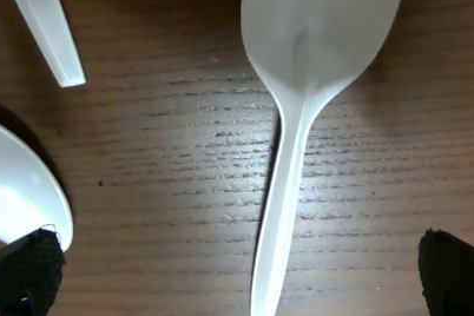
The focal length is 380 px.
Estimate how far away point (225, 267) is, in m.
0.141
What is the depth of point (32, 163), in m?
0.113
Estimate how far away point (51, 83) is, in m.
0.109
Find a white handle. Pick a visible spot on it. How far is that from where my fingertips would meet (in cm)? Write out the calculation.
Where the fingertips would meet: at (232, 251), depth ≈ 9.5 cm
White handle: at (274, 243), depth ≈ 13.5 cm
Ahead = object depth - fingertip depth = 13.5 - 9.5 = 4.0 cm
Right of the fingertips ≈ 1.4 cm
Down from the fingertips ≈ 1.1 cm
Distance = √(ahead² + right² + down²) = √(4.0² + 1.4² + 1.1²) = 4.4 cm
